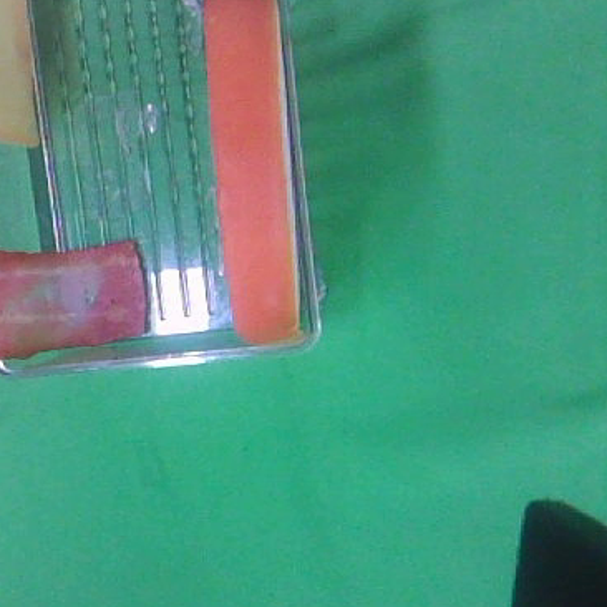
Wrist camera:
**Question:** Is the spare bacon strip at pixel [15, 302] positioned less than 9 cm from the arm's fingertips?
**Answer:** No.

